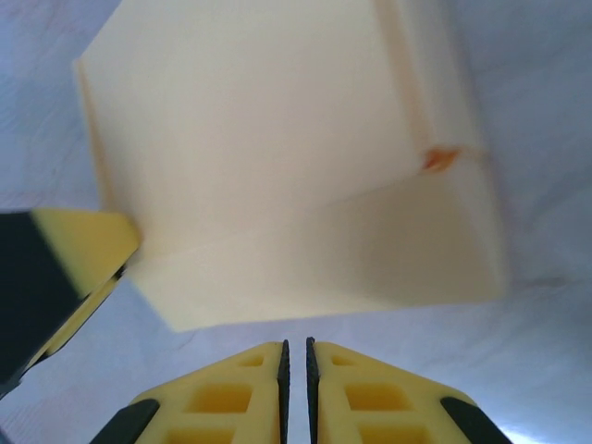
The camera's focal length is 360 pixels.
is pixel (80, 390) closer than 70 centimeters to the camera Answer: yes
